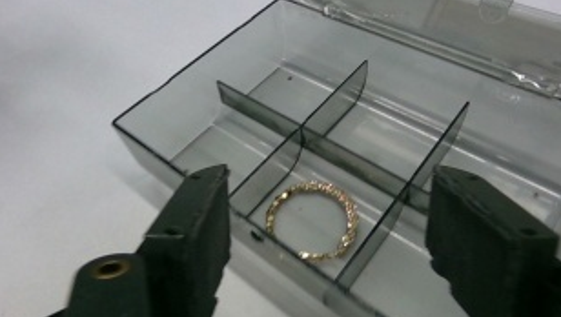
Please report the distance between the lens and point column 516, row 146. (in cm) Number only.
18.9
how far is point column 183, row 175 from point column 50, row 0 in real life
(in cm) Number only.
29.1
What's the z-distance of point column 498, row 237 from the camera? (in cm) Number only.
6.9
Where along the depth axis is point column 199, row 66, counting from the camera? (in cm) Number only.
20.5
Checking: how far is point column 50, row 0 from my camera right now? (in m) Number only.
0.353
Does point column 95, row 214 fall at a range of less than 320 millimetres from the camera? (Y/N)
Y.
